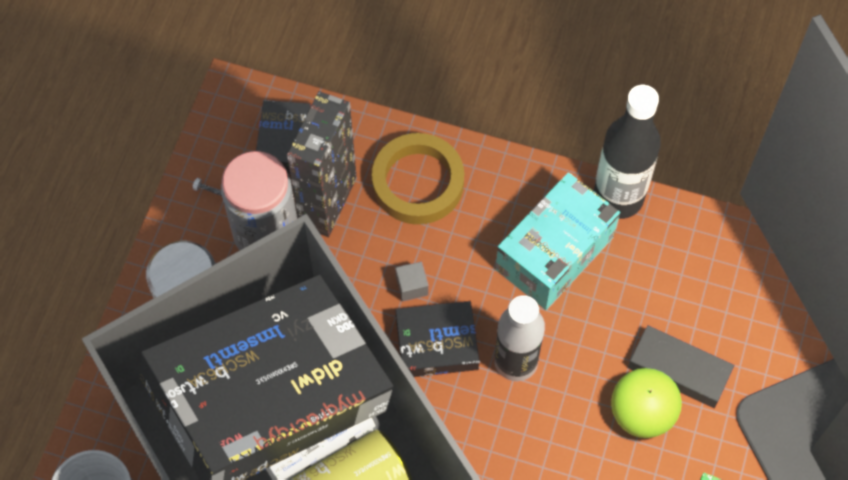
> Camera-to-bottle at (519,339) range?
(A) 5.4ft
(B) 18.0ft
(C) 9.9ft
(A)
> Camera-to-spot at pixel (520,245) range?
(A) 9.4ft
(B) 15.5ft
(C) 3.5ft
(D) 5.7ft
(D)
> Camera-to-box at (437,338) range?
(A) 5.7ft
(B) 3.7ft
(A)
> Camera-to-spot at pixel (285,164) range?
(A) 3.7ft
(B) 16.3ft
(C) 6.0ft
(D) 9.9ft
(C)
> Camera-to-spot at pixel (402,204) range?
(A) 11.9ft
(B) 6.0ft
(B)
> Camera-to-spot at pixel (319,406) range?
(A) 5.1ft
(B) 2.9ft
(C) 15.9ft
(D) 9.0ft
(A)
